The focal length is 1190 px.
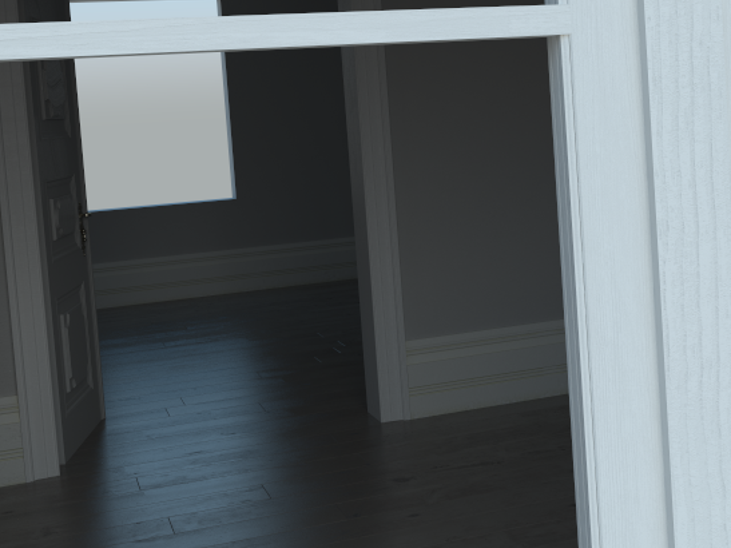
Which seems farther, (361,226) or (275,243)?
(275,243)

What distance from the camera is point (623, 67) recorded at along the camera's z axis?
2.26ft

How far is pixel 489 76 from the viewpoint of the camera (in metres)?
5.45

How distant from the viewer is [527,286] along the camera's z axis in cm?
562

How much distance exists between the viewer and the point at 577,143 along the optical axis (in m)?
0.69

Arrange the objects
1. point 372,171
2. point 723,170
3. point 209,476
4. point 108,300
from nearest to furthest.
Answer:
point 723,170 < point 209,476 < point 372,171 < point 108,300

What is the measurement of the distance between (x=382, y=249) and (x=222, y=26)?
4.76 metres

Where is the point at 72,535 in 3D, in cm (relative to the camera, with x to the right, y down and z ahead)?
(-102, 91, 436)

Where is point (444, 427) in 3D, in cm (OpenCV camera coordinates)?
(35, 67, 530)

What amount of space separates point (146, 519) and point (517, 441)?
1.52 meters

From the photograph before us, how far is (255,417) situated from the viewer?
577 centimetres

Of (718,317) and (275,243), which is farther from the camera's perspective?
(275,243)

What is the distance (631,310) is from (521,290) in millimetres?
4938

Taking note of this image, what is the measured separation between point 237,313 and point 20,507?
4204 mm

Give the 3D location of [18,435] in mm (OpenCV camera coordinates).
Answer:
(-1397, 644, 5028)

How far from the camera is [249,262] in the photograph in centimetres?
995

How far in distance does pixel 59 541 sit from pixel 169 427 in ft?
4.80

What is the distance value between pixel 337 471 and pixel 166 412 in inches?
59.4

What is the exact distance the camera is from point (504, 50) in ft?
17.9

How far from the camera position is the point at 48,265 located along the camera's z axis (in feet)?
17.0

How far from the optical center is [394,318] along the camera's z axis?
542 cm

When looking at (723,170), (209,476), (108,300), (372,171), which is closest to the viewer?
(723,170)

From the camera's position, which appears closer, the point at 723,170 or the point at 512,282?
the point at 723,170
